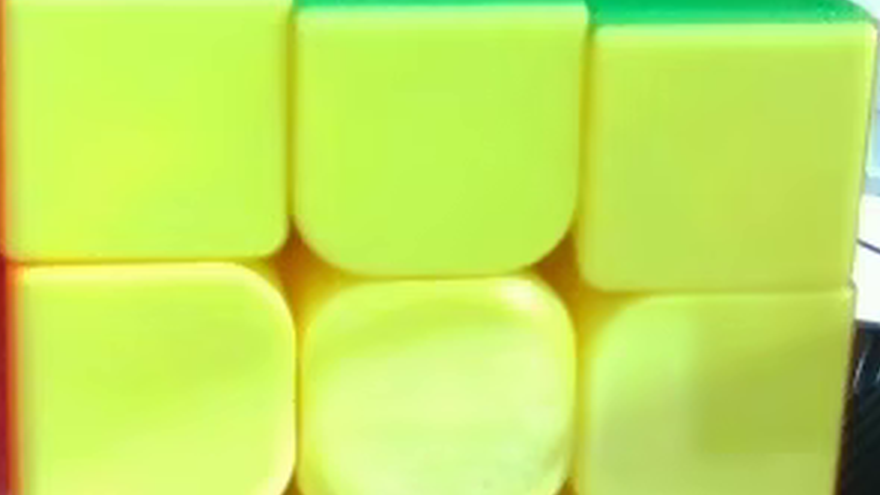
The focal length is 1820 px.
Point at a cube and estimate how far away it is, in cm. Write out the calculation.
Position in the image: (153, 368)
Edges: (14, 404), (295, 399)
Apparent span = √((295 − 14)² + (404 − 399)²) = 281 px
Actual span ≈ 1.9 cm
Depth = focal length × actual span / apparent span = 1820 × 1.9 / 281 = 12.3 cm
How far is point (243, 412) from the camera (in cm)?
12.6
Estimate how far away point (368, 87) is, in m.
0.120
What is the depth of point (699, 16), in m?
0.124
